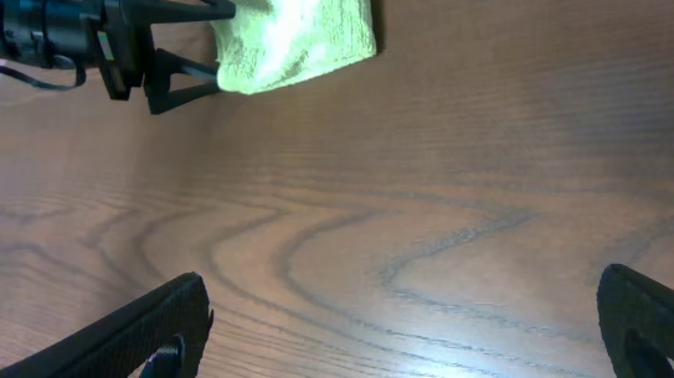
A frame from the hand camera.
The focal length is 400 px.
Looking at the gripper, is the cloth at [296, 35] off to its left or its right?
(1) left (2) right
1
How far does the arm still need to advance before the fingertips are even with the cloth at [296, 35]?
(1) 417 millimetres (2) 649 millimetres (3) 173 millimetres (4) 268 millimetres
4
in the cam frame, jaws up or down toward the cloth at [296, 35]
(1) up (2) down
1
